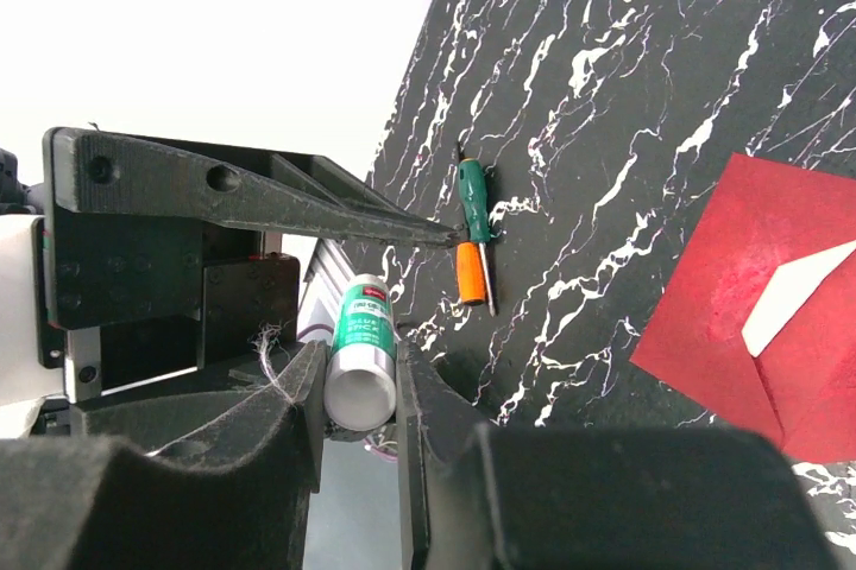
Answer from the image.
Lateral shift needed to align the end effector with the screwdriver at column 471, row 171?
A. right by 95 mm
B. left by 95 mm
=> A.
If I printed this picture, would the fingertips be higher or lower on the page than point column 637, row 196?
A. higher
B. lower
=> B.
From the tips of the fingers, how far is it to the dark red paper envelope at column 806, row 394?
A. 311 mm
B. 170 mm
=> A.
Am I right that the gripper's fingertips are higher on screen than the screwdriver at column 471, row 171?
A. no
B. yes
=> A.
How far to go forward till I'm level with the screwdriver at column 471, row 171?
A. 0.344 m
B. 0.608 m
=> A.
